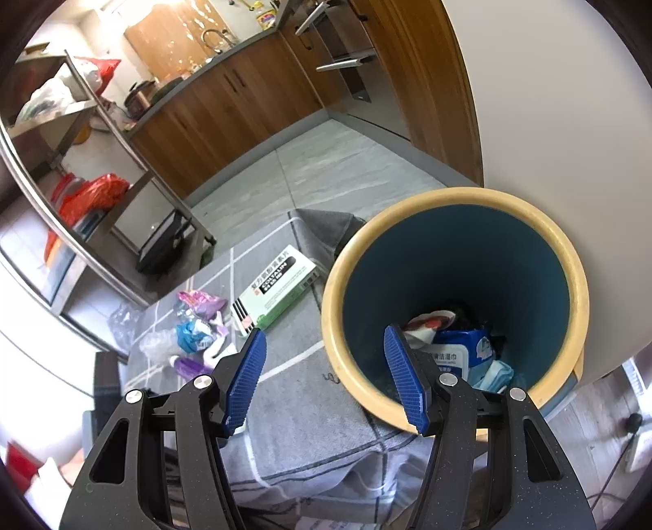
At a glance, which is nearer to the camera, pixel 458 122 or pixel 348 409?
pixel 348 409

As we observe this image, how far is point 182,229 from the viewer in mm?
792

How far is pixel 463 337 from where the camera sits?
0.982ft

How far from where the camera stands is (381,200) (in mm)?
735

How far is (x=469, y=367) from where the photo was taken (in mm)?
290

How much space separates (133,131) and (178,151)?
404 mm

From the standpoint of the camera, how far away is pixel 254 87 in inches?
48.28

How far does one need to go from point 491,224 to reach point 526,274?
0.252ft

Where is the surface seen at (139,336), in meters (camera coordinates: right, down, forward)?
(-0.445, 0.160, 0.457)

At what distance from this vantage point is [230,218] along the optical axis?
1.165 meters

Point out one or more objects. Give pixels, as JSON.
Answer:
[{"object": "white wall", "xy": [550, 102]}, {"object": "steel shelf rack", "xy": [82, 171]}]

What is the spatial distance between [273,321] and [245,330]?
0.037 metres

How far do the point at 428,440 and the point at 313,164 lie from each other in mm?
1152

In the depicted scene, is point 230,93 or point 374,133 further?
point 230,93

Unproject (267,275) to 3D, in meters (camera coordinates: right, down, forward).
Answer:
(-0.081, 0.009, 0.334)

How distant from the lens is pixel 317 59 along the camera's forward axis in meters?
0.884

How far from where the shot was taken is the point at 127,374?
0.396 m

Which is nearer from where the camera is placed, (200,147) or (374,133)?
(374,133)
